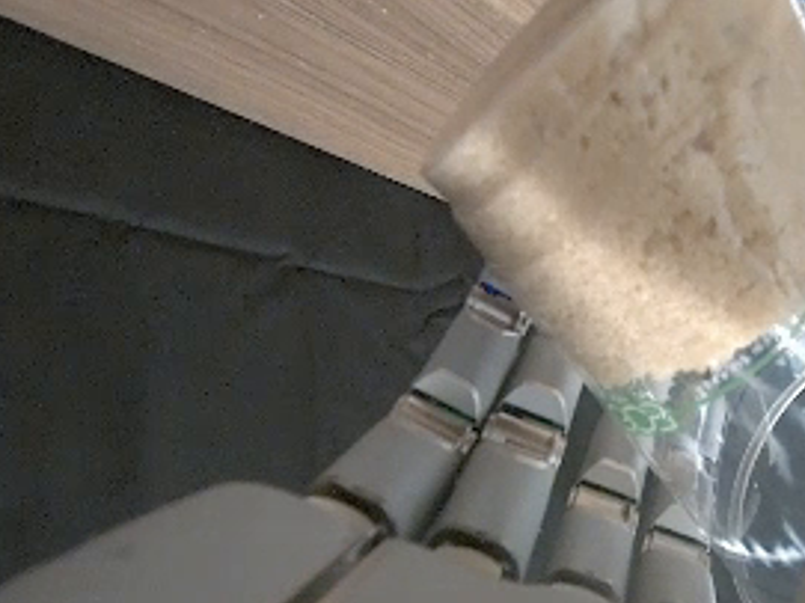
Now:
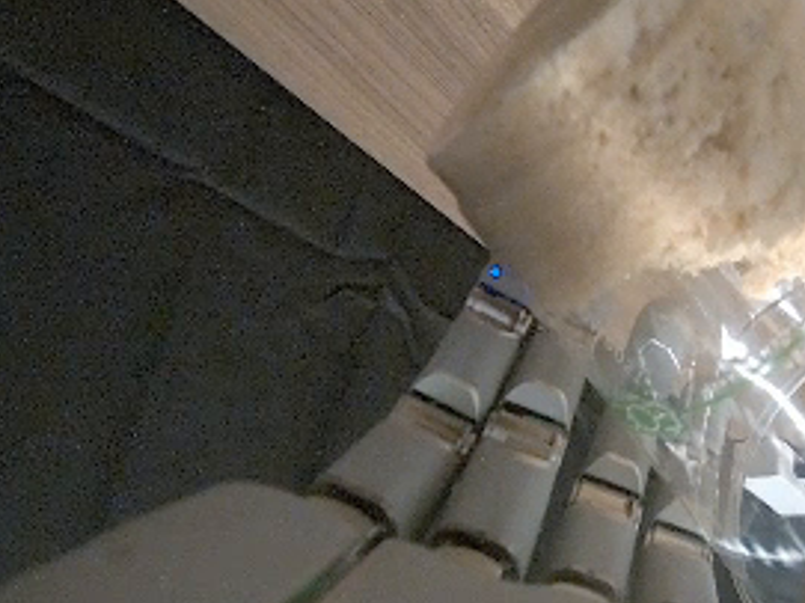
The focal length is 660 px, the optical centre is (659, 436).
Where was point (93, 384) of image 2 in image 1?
[277, 465]
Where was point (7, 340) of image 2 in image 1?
[205, 451]
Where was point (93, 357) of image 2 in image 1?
[269, 443]
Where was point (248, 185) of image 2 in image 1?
[330, 253]
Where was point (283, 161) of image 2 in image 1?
[349, 220]
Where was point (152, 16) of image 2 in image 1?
[209, 130]
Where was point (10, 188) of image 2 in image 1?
[162, 324]
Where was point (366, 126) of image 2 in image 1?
[409, 162]
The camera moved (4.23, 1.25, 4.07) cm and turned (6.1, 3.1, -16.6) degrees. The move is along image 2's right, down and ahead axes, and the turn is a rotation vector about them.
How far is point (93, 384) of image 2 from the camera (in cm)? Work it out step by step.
Match in image 1: (277, 465)
Lens distortion: small
Without the rotation = (277, 465) rotated by (-6.1, -3.1, 16.6) degrees = (225, 417)
Disparity in x = 225 − 93 = 132 px
Pixels from centre = 225 − 659 = -434 px
Depth = (focal length × move right − pixels from centre × move ahead) ÷ disparity = (660 × 4.23 − (-434) × 4.07) ÷ 132 = (2791.8 − (-1766.38)) ÷ 132 = 4558.18 ÷ 132 = 34.5 cm
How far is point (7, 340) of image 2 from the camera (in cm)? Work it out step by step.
Match in image 1: (205, 451)
Lens distortion: small
Without the rotation = (205, 451) rotated by (-6.1, -3.1, 16.6) degrees = (157, 382)
Disparity in x = 157 − 7 = 150 px
Pixels from centre = 157 − 659 = -502 px
Depth = (focal length × move right − pixels from centre × move ahead) ÷ disparity = (660 × 4.23 − (-502) × 4.07) ÷ 150 = (2791.8 − (-2043.14)) ÷ 150 = 4834.94 ÷ 150 = 32.2 cm
